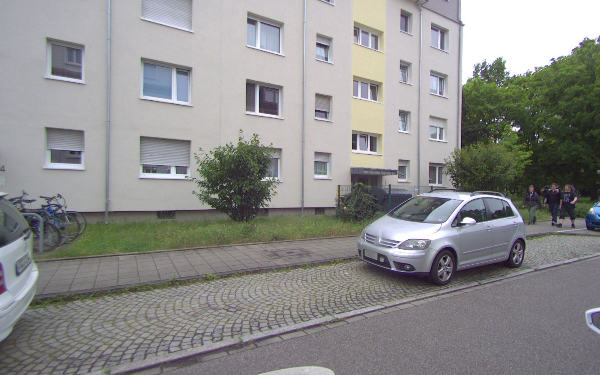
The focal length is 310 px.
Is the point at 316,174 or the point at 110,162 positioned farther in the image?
the point at 316,174

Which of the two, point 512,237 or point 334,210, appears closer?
point 512,237

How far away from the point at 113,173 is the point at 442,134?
60.4ft

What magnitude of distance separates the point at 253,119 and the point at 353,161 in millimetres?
5744

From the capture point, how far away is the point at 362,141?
1829cm

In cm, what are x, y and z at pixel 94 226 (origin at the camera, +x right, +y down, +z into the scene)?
(-601, 102, 889)

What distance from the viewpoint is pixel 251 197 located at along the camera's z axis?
376 inches

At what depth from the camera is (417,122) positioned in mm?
18443

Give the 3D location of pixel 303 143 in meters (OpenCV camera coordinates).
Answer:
(0.08, -2.07, 14.47)

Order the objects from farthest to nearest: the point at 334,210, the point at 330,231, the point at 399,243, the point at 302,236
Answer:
the point at 334,210 > the point at 330,231 > the point at 302,236 > the point at 399,243

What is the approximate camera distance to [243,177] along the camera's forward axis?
1016 centimetres

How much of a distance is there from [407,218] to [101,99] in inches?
413

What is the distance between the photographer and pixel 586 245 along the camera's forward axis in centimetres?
926

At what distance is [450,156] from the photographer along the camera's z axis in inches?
794

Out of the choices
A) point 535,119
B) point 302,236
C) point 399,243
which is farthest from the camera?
point 535,119

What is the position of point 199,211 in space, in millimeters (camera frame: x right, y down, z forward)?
(-4094, 823, 12291)

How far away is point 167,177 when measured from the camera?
37.7 feet

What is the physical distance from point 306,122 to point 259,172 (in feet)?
17.8

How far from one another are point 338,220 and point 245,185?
11.2 feet

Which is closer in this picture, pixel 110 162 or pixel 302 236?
pixel 302 236

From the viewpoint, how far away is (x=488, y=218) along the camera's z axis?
6284mm

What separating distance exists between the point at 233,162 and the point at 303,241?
10.0 feet

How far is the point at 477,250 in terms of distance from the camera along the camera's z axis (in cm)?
589
